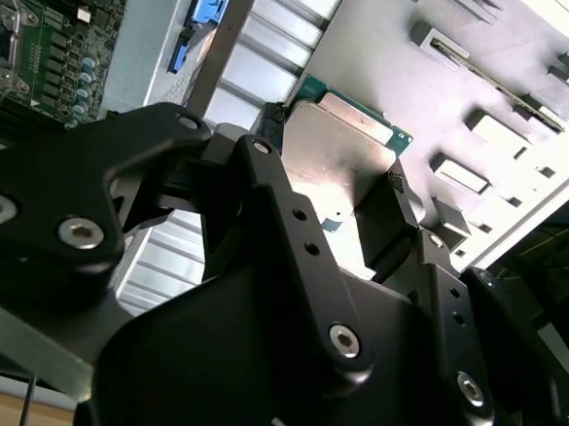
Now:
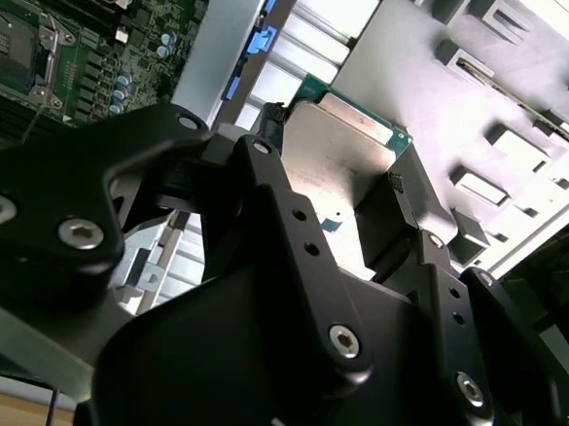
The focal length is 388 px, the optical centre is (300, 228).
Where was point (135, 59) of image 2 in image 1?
[101, 41]
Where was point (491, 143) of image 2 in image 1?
[470, 129]
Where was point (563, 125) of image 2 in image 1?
[542, 110]
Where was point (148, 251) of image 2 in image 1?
hidden
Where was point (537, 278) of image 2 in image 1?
[533, 276]
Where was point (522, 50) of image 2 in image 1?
[499, 30]
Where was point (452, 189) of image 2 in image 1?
[433, 177]
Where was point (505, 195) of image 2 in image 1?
[486, 183]
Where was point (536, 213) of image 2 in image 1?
[520, 203]
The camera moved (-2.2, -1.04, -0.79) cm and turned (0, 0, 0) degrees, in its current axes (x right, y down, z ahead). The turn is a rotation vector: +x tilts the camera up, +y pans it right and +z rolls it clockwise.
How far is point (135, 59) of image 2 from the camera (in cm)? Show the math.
Same point in image 1: (101, 41)
Lens distortion: small
With the camera's turn undone = (101, 41) rotated by (0, 0, 0) degrees = (101, 41)
Disparity in x = 101 − 135 = -34 px
Pixels from centre = 101 − 300 = -199 px
Depth = (focal length × move right − pixels from centre × move ahead) ÷ disparity = (388 × (-2.2) − (-199) × (-0.79)) ÷ (-34) = (-853.6 − 157.21) ÷ (-34) = -1010.81 ÷ (-34) = 29.7 cm
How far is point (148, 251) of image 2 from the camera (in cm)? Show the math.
Same point in image 1: hidden, so can't triangulate
Depth ≈ 22.8 cm
